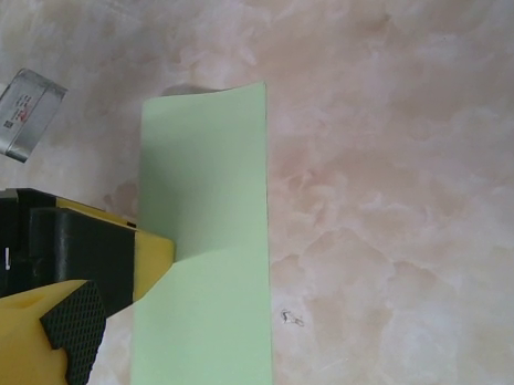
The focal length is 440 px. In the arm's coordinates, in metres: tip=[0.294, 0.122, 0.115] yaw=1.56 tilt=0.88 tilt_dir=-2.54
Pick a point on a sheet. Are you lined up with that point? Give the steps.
Sheet: at (203, 245)
Going straight down, the gripper lands at: (456, 271)
Error right in the image ≈ -0.147 m
Error up in the image ≈ 0.010 m
Image right, in the arm's axes = (cos(yaw), sin(yaw)) = (cos(1.56), sin(1.56)) = (0.011, 1.000)
Image up, in the arm's axes = (-sin(yaw), cos(yaw)) = (-1.000, 0.011)
Move = error right × image right + error up × image up = -0.147 × (0.011, 1.000) + 0.010 × (-1.000, 0.011) = (-0.012, -0.147) m
New position = tip + move = (0.294, 0.122) + (-0.012, -0.147) = (0.282, -0.025) m
Distance to move = √((-0.012)² + (-0.147)²) = 0.147 m
Lined up (within 0.02 m)? 0.147 ≥ 0.02, so no
